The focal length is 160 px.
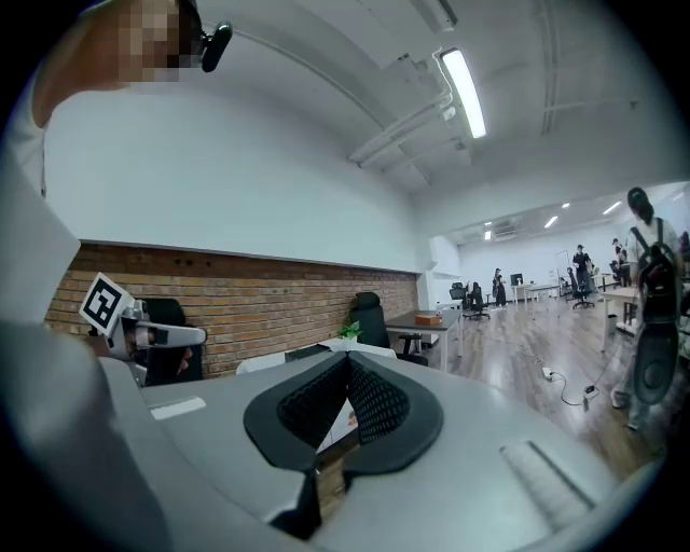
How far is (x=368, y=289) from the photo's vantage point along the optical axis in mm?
1853

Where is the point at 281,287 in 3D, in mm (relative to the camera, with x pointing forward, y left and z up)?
(1156, 475, -110)

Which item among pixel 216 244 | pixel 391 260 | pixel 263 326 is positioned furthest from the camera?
pixel 391 260

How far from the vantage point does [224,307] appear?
0.863 metres

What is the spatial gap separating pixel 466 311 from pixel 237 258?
217.03 inches

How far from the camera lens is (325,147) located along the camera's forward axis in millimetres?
1525

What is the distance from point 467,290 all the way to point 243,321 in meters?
5.266

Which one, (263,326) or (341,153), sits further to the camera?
(341,153)

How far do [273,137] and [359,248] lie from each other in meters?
1.306

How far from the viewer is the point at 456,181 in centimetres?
235.7

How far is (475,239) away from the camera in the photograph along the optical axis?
180.88 inches

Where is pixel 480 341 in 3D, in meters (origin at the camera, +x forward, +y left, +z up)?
(2.386, -2.485, -1.277)

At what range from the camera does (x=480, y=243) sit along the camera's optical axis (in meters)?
4.533

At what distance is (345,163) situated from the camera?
1.733 meters

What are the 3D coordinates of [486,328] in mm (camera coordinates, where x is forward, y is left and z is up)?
(2945, -3222, -1282)

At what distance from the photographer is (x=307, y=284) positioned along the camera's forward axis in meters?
1.314

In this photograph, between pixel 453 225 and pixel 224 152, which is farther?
pixel 453 225

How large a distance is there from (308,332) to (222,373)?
68.0 centimetres

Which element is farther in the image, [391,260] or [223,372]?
[391,260]

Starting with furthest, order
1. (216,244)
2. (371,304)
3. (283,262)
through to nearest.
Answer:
(371,304)
(283,262)
(216,244)

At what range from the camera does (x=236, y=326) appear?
893 millimetres

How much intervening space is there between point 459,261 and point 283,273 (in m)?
5.956

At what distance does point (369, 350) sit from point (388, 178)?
8.628 ft
